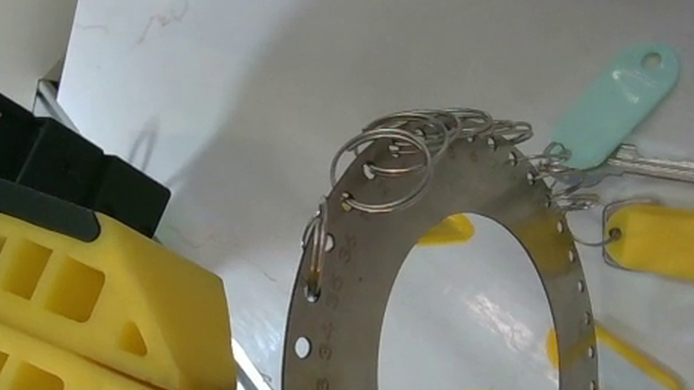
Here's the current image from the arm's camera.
Question: Planning a pinch grasp on the teal key: how wide is it in millimeters?
Answer: about 22 mm

Question: How far back from the lens is the teal key in millimeters?
Answer: about 197 mm

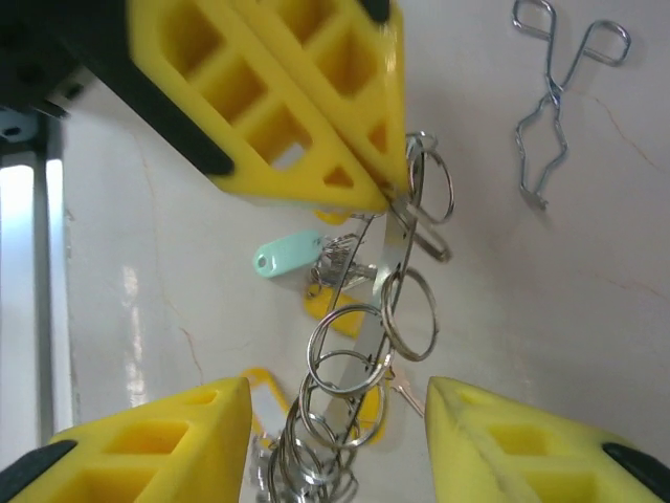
Question: How far back from the lens is the teal key in millimeters?
Answer: about 257 mm

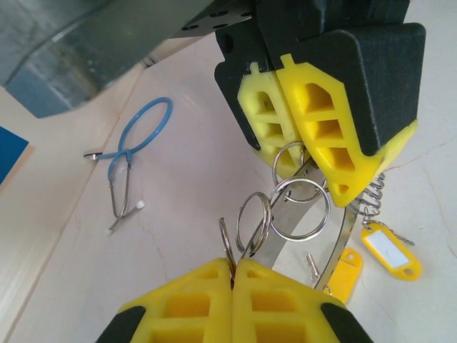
Question: How far back from the lens is the yellow tag at (381, 242) in millimeters?
Answer: about 220 mm

